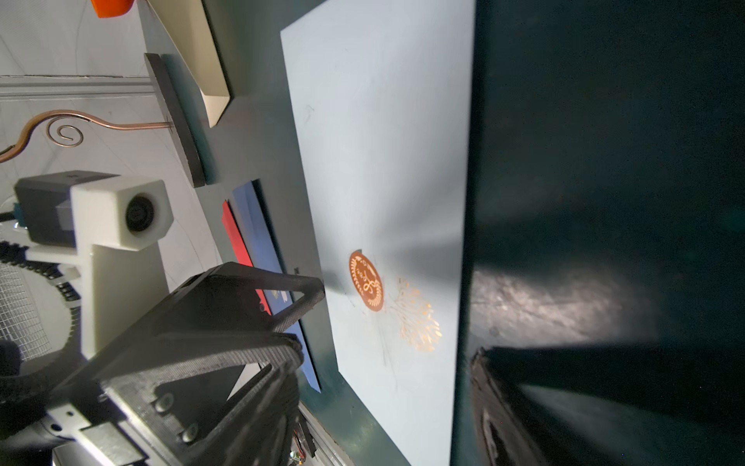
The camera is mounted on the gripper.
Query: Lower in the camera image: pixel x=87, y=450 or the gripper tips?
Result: pixel x=87, y=450
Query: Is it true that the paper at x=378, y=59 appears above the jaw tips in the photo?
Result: yes
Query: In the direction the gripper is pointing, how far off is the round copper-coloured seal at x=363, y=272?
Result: 5.0 cm
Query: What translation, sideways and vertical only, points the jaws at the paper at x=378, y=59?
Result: 0.1 cm to the left, then 9.6 cm up
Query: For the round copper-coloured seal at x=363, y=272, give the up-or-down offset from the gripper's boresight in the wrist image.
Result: 0.8 cm up
